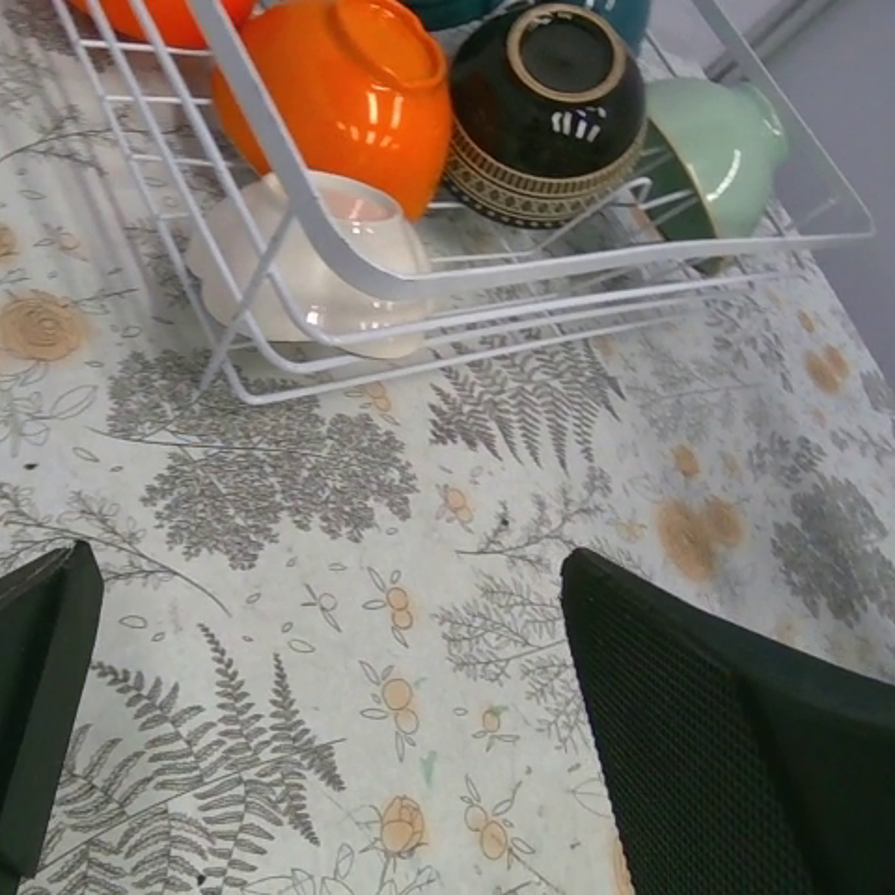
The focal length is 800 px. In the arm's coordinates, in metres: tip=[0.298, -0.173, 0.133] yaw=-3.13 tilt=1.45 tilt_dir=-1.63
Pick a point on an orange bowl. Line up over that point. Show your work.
Orange bowl: at (351, 64)
Going straight down, the gripper lands at: (123, 708)
Gap right in the image: about 0.032 m
Gap up in the image: about 0.237 m
Image right, in the arm's axes = (cos(yaw), sin(yaw)) = (cos(-3.13), sin(-3.13)) = (-1.000, -0.012)
Image up, in the arm's axes = (-sin(yaw), cos(yaw)) = (0.012, -1.000)
Move = gap right * image right + gap up * image up = 0.032 * (-1.000, -0.012) + 0.237 * (0.012, -1.000) = (-0.029, -0.237) m
Goal = tip + move = (0.298, -0.173) + (-0.029, -0.237) = (0.269, -0.410) m
Length of the move = sqrt((-0.029)^2 + (-0.237)^2) = 0.239 m
Lined up already (within 0.02 m)? 0.239 >= 0.02, so no
